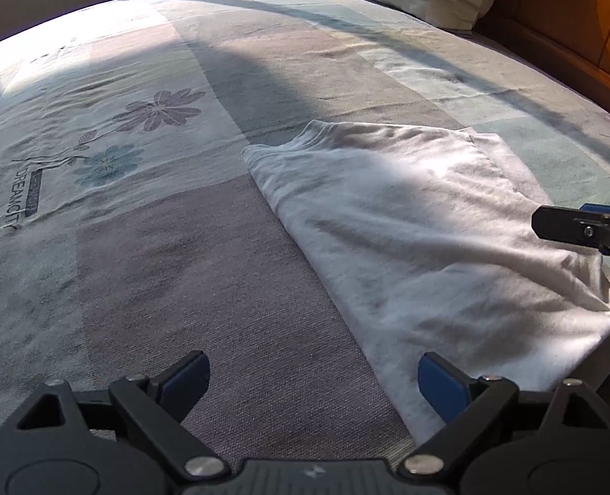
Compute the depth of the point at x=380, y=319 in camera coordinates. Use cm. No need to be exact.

21 cm.

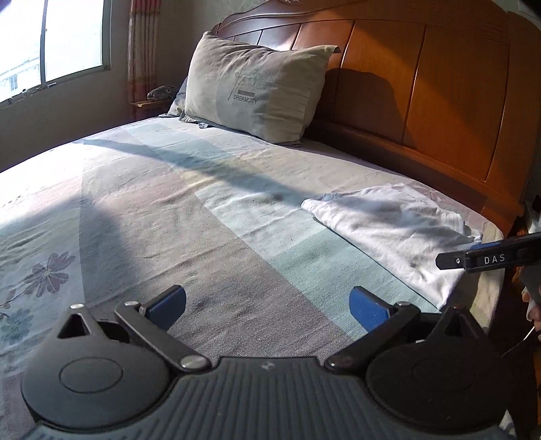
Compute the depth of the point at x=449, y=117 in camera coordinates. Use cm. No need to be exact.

47 cm.

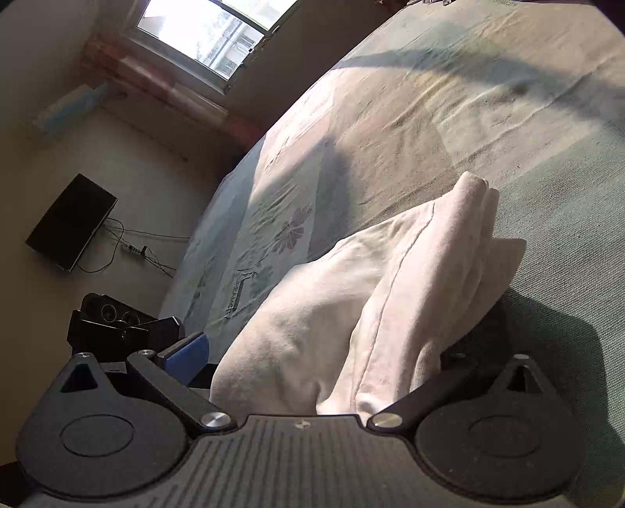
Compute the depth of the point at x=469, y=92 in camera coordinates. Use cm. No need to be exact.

29 cm.

